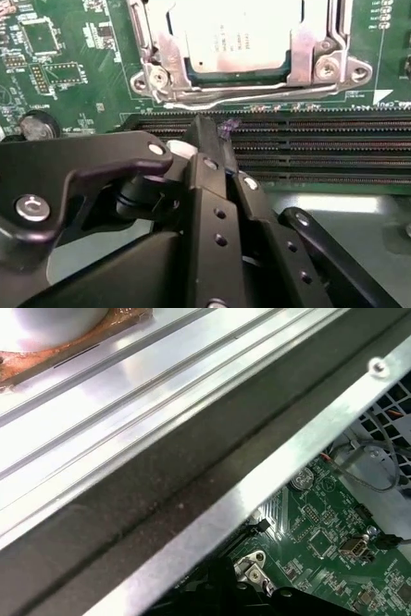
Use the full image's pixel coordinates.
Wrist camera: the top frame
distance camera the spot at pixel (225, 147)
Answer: 14.3 centimeters
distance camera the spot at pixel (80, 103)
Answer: 18.6 centimeters
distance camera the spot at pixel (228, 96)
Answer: 16.3 centimeters
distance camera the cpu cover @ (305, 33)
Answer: 13.9 centimeters
